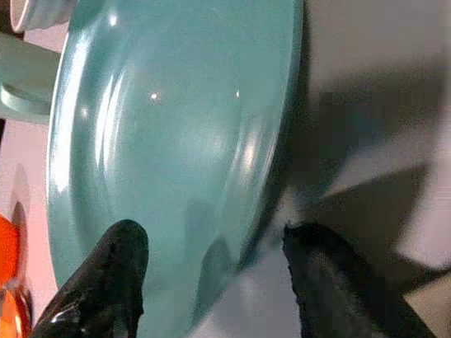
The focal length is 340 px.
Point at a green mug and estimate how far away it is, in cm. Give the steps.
Pixel: (19, 69)
Edges: (11, 118), (23, 42)
Apparent size = √((23 − 11)² + (118 − 42)²) = 77 px
Actual size ≈ 7.0 cm
Distance from the camera = focal length × actual size / apparent size = 340 × 7.0 / 77 = 30.9 cm
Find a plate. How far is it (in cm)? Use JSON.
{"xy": [173, 92], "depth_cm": 15.8}
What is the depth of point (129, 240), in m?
0.087
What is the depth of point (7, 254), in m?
0.463
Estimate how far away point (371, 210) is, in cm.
8.5
